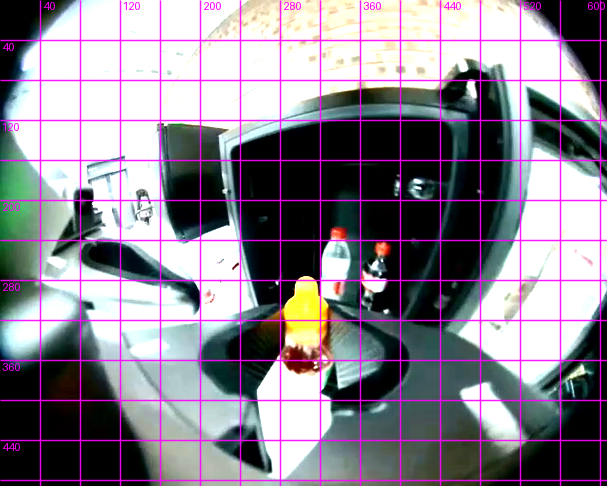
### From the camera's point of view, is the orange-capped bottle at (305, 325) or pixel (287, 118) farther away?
pixel (287, 118)

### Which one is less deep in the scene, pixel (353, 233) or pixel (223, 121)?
pixel (353, 233)

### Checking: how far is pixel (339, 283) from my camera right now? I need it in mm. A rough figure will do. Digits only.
310

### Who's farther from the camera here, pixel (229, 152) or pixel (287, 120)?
pixel (229, 152)

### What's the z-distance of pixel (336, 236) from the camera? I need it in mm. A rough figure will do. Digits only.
290

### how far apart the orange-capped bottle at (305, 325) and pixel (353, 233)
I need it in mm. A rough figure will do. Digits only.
426

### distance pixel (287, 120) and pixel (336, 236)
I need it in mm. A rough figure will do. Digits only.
220

